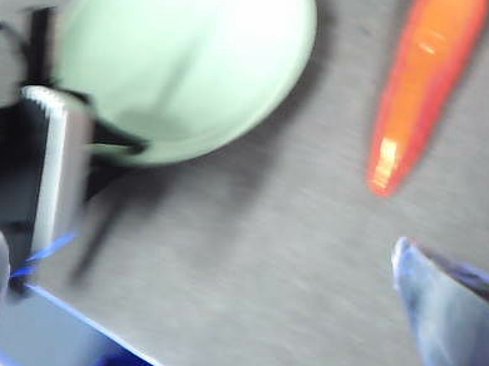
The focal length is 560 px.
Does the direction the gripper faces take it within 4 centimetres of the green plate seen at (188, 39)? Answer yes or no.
yes

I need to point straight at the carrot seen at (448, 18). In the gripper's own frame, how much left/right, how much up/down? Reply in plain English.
You'd move 14.4 centimetres right and 2.1 centimetres up.

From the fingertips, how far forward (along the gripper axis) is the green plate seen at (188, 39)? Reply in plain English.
Something like 32.0 centimetres.

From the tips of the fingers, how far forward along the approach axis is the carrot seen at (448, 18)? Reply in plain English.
Estimated 22.4 centimetres.

